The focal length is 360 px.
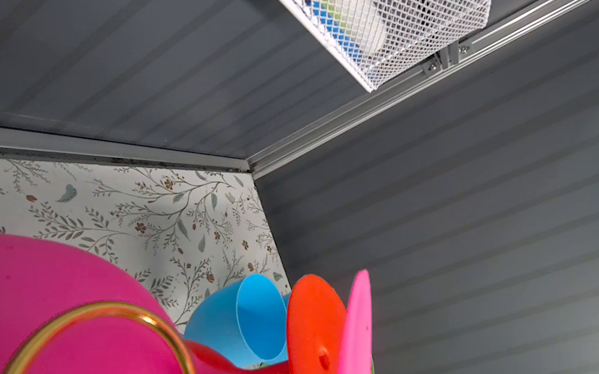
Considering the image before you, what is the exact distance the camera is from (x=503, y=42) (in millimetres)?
631

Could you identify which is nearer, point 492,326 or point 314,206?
point 492,326

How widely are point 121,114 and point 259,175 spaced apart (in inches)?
15.58

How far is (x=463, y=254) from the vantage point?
2.172 feet

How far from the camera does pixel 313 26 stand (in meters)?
0.203

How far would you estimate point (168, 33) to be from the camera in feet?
1.247

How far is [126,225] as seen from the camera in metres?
0.479

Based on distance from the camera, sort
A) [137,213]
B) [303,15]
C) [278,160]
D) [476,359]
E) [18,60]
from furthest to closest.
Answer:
[278,160], [476,359], [137,213], [18,60], [303,15]

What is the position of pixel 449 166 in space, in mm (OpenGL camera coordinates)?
(290, 35, -679)

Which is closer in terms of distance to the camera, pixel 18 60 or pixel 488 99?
pixel 18 60

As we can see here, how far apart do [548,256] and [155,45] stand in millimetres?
670

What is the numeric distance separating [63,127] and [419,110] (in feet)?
1.888

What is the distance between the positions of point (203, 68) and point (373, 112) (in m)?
0.388

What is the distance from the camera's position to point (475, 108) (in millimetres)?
661

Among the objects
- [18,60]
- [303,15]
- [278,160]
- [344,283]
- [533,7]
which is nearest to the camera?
[303,15]

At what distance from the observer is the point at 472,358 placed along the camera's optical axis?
2.133ft

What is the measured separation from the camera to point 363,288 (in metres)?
0.112

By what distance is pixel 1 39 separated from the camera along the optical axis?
1.062 ft

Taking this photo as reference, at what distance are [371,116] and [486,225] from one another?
302 millimetres

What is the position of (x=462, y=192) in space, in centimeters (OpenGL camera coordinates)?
(31.2, -1.0, -66.6)

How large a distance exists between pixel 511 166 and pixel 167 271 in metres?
0.594

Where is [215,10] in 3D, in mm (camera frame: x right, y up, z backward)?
(-79, 159, -372)
